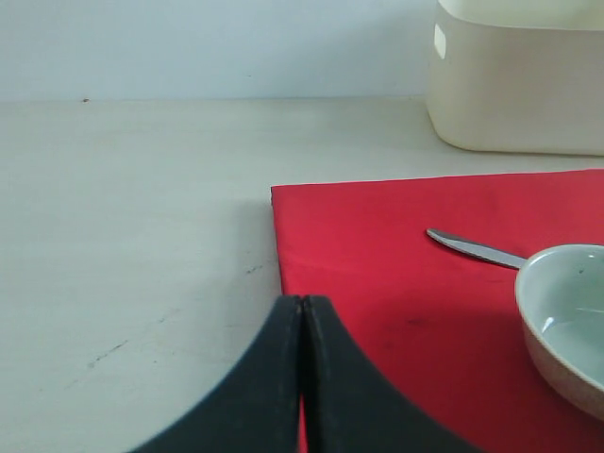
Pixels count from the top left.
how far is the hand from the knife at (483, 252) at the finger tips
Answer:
Approximately 11.1 inches
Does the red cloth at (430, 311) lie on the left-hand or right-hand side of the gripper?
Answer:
Right
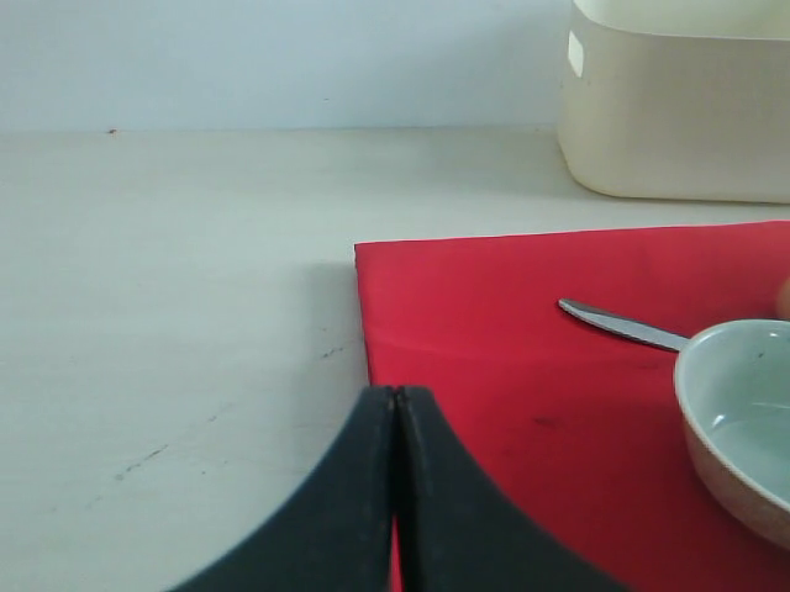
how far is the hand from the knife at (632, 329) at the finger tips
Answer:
Approximately 11.1 inches
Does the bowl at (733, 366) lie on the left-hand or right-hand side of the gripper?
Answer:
Right
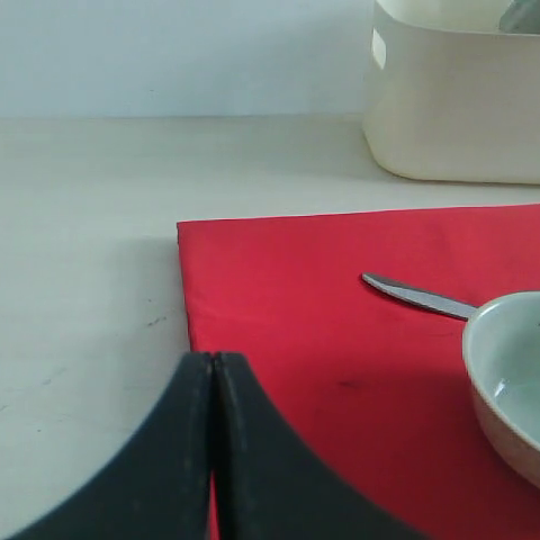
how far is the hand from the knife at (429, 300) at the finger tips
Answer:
Approximately 11.1 inches
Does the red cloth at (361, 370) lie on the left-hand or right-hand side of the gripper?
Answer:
Right
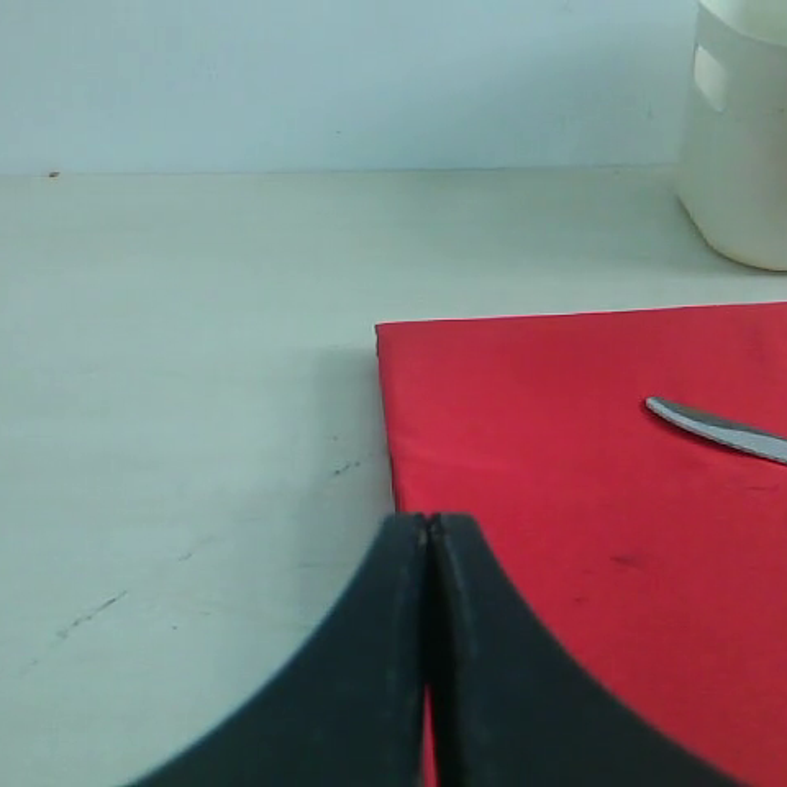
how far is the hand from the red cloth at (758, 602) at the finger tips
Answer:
Approximately 8.9 inches
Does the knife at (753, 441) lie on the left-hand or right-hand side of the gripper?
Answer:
Right
